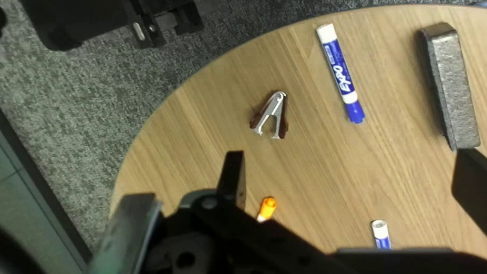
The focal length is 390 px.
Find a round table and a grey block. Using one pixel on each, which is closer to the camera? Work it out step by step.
Round table: at (403, 181), depth ≈ 48.5 cm
Grey block: at (455, 87), depth ≈ 37.8 cm
Comparison: 37.8 < 48.5
Answer: grey block
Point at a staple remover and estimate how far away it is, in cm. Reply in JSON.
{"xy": [271, 111], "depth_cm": 47.5}
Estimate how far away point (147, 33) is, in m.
0.409
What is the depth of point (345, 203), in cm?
51.7
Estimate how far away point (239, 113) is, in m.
0.501
